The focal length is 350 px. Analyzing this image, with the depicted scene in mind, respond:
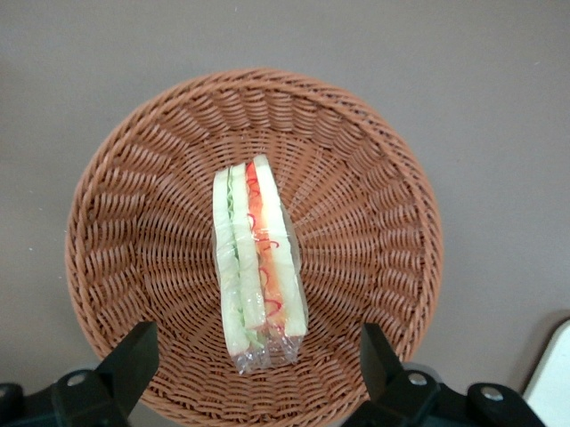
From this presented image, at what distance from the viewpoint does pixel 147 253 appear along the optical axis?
1.014ft

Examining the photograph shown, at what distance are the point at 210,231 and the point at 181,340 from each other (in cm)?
10.4

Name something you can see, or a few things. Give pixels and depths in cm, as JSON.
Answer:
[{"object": "sandwich", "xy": [254, 258], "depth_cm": 21.1}, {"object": "round reddish-brown wicker basket", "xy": [117, 197], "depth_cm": 27.9}]

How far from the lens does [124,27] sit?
30.0 centimetres

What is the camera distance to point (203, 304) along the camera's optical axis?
31.2 cm

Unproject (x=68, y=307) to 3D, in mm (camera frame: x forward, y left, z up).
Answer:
(322, 206, -84)

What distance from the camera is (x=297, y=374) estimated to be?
312 mm

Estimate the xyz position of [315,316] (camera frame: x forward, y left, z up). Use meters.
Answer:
(0.315, -0.026, -0.090)

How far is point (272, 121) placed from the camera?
0.29m

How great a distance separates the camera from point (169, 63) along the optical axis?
30.4 cm

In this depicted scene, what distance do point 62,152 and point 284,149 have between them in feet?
0.65

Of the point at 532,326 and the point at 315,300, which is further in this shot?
the point at 532,326

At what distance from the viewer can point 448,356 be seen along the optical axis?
1.110 feet

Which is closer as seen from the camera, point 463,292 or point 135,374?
point 135,374

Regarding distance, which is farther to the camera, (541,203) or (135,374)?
(541,203)

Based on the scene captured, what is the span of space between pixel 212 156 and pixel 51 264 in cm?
18.2

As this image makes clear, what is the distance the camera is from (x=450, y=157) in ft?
1.05

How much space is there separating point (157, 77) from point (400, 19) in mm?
223
